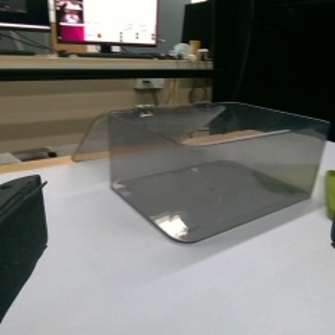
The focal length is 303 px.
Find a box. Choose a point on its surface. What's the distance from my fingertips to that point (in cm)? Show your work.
Where the fingertips would meet: at (183, 185), depth ≈ 11.2 cm
Box: at (215, 168), depth ≈ 26.5 cm
Ahead = object depth - fingertip depth = 26.5 - 11.2 = 15.3 cm
Right of the fingertips ≈ 4.3 cm
Down from the fingertips ≈ -0.6 cm
Straight-line distance = sqrt(ahead^2 + right^2 + down^2) = sqrt(15.3^2 + 4.3^2 + (-0.6)^2) = 15.9 cm
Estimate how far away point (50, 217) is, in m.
0.320
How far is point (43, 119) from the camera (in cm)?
142.5
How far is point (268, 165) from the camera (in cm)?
30.7
